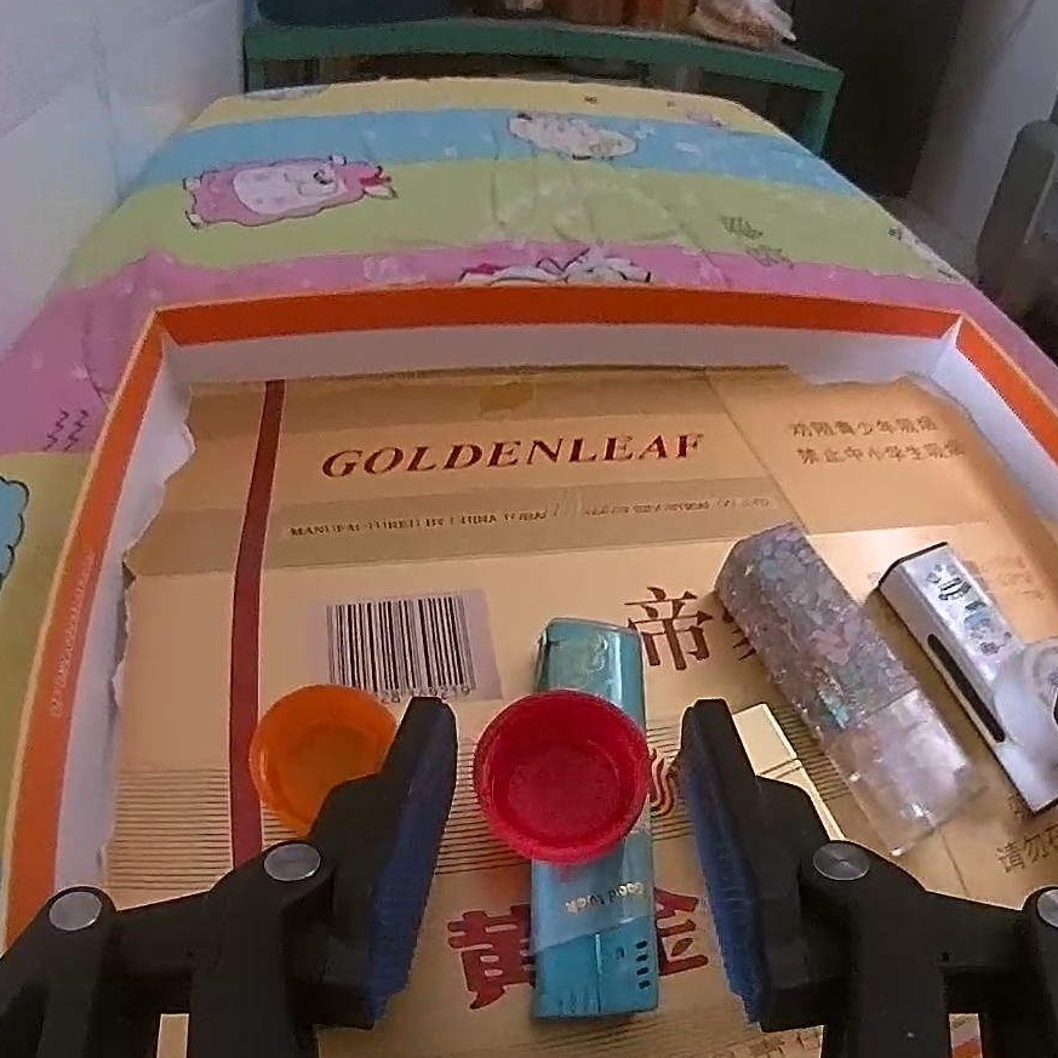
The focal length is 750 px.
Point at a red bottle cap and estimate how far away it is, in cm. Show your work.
Pixel: (558, 764)
Edge pixels: (473, 776), (648, 776)
Size in the image = 648 - 473 = 175 px
Real size ≈ 3.0 cm
Distance = focal length × real size / size in the image = 750 × 3.0 / 175 = 12.9 cm
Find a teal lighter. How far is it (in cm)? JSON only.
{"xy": [590, 927], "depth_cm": 11.7}
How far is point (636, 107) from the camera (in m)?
0.553
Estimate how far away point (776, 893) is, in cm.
7.5
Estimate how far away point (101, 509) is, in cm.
15.2
